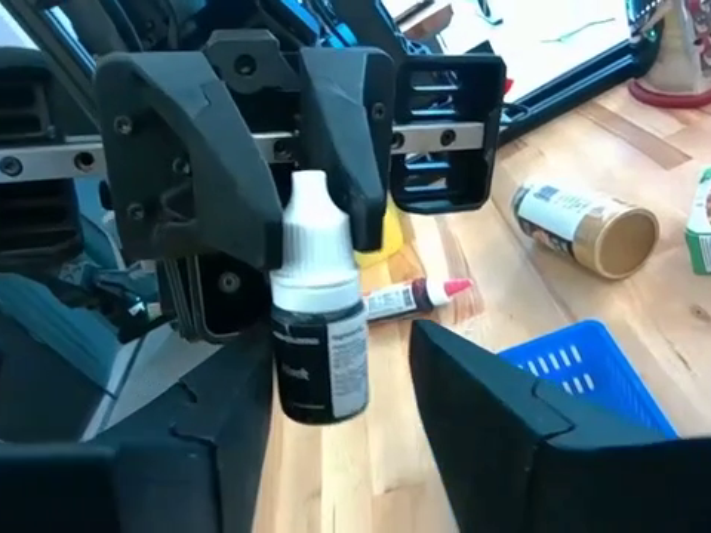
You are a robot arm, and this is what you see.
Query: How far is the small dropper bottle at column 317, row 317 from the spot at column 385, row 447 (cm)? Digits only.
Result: 34.0
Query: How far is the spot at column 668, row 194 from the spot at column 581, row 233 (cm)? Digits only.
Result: 11.9
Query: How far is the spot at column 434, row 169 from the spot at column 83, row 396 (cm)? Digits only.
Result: 285.2
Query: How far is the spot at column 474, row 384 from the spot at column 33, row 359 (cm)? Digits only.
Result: 278.7
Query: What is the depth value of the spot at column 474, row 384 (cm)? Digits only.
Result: 7.8
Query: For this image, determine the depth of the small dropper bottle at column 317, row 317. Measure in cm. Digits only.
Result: 8.6
